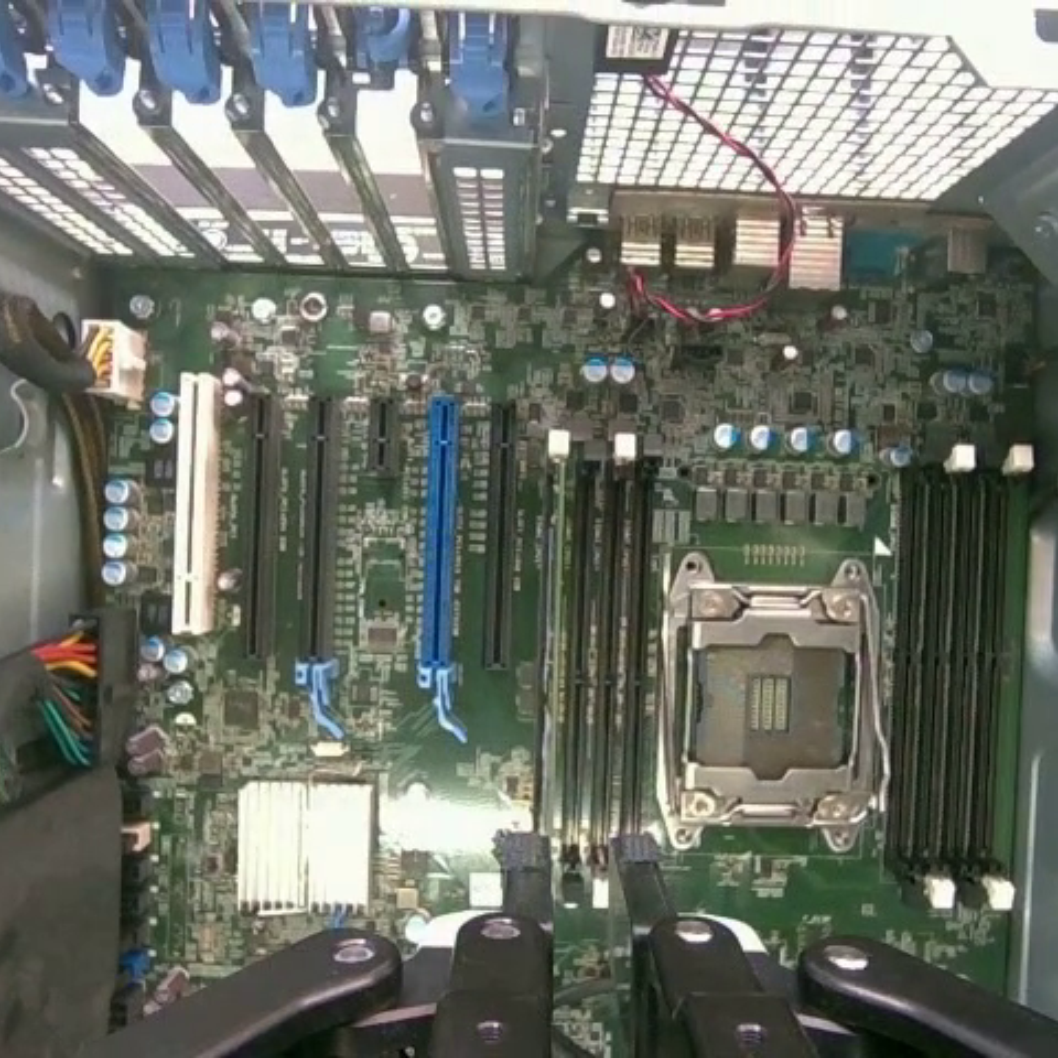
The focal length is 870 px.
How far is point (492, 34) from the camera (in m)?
0.17
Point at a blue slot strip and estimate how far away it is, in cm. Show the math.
Location: (84, 54)
Opposite edges: (54, 48), (122, 48)
Apparent size = 122 - 54 = 68 px
Physical size ≈ 1.4 cm
Distance from the camera = focal length * physical size / apparent size = 870 * 1.4 / 68 = 17.9 cm
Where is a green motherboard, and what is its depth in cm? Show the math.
Location: (560, 375)
Opposite edges: (568, 979), (572, 272)
Apparent size = sqrt((572 - 568)^2 + (979 - 272)^2) = 707 px
Physical size ≈ 25.0 cm
Distance from the camera = focal length * physical size / apparent size = 870 * 25.0 / 707 = 30.8 cm
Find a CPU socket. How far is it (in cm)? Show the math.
Location: (770, 695)
Opposite edges: (772, 824), (775, 584)
Apparent size = sqrt((775 - 772)^2 + (824 - 584)^2) = 240 px
Physical size ≈ 8.3 cm
Distance from the camera = focal length * physical size / apparent size = 870 * 8.3 / 240 = 30.1 cm
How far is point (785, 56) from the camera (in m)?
0.19
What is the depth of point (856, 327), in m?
0.30
